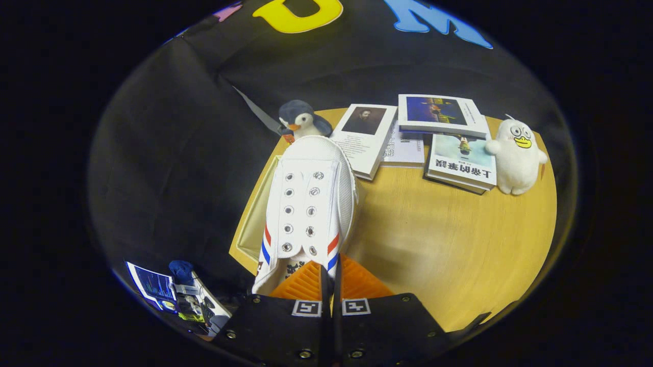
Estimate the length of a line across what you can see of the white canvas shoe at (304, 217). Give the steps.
Physical size ~ 7.0 cm
Edge pixels: (266, 211), (351, 226)
Size in pixels = sqrt((351 - 266)**2 + (226 - 211)**2) = 86 px
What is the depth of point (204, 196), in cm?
77.4
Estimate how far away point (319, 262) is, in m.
0.116
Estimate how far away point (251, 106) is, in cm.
96.7
